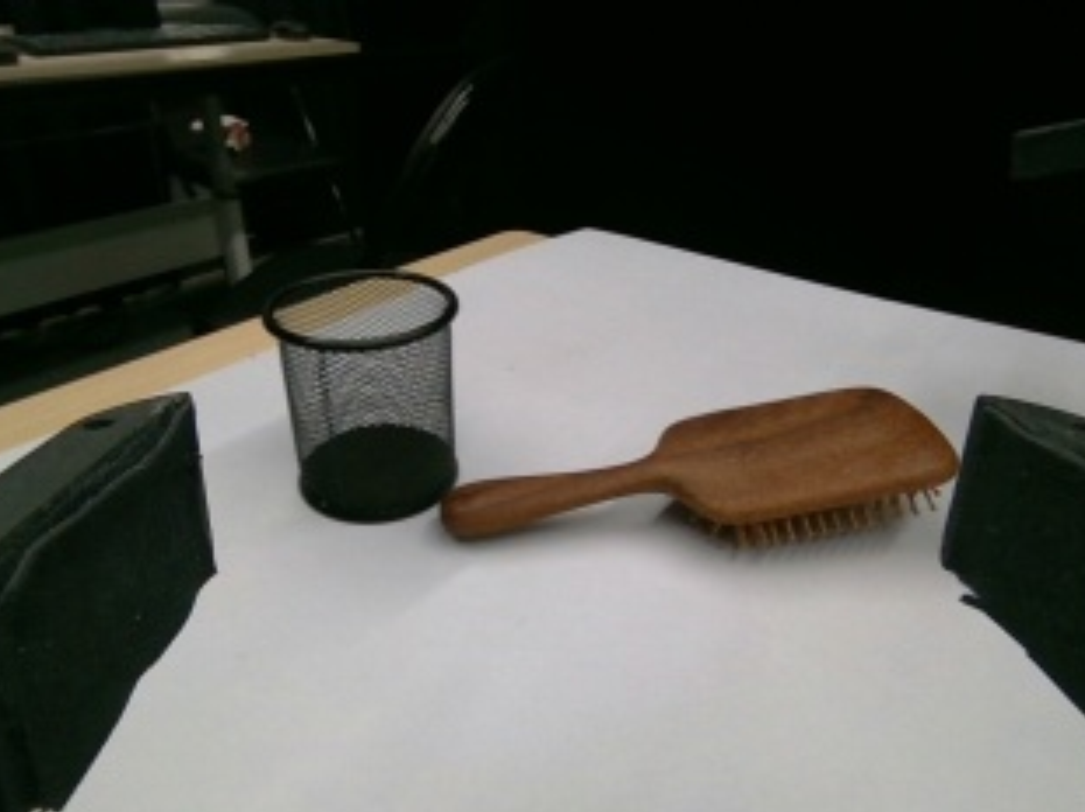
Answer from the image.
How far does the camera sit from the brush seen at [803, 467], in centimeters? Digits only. 35
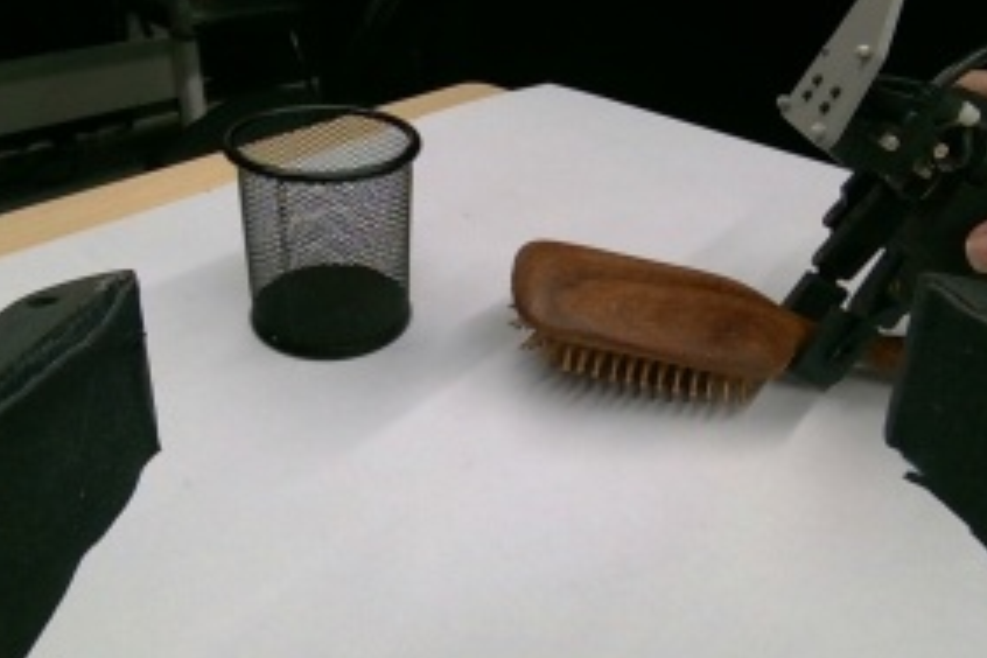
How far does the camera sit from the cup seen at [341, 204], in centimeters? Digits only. 33
